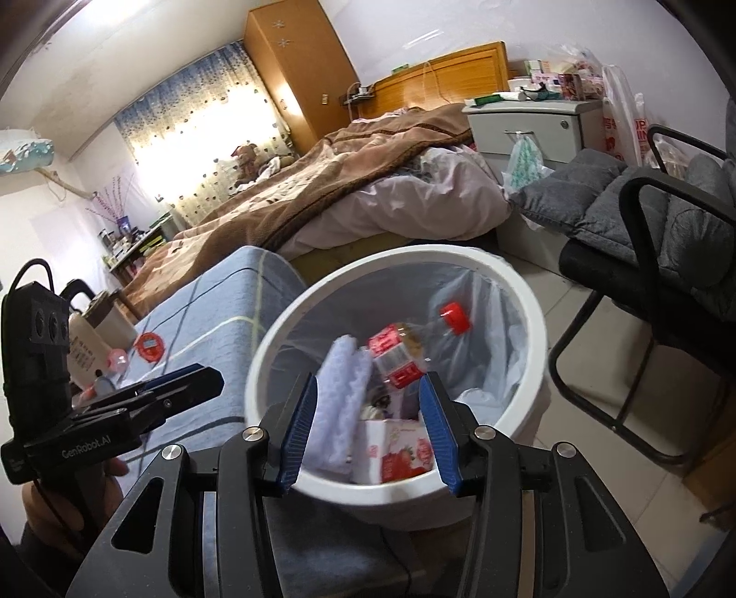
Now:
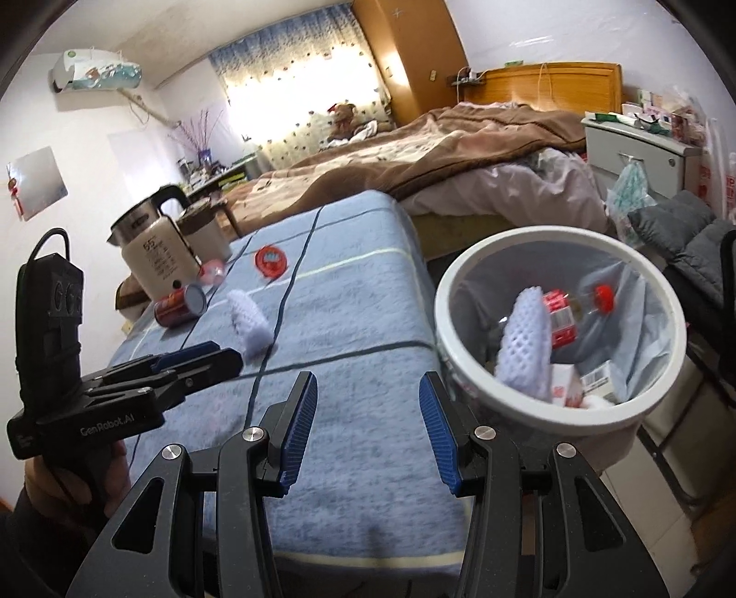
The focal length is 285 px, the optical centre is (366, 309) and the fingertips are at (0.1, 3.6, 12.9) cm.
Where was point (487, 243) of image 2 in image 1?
[312, 291]
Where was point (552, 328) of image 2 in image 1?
[382, 372]
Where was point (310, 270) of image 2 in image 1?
[179, 350]
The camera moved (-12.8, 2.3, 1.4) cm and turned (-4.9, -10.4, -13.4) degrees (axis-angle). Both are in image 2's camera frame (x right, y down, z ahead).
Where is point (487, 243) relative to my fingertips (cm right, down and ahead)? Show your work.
In image 1: (312, 291)
Lens distortion: too large to triangulate
Estimated depth ≈ 28.1 cm
Right of the camera ≈ 13.1 cm
Down from the camera ≈ -7.2 cm
From the fingertips = (right, down, depth) - fingertips = (13.1, -7.2, 28.1) - (0.1, 3.6, 12.9) = (13.0, -10.8, 15.2) cm
Would the fingertips close on that exact spot? no
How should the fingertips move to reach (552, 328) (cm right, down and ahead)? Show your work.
In image 1: (382, 372)
Lens distortion: too large to triangulate
Estimated depth ≈ 23.5 cm
Right of the camera ≈ 18.3 cm
Down from the camera ≈ 1.8 cm
From the fingertips = (right, down, depth) - fingertips = (18.3, 1.8, 23.5) - (0.1, 3.6, 12.9) = (18.2, -1.8, 10.6) cm
Would the fingertips close on that exact spot? no
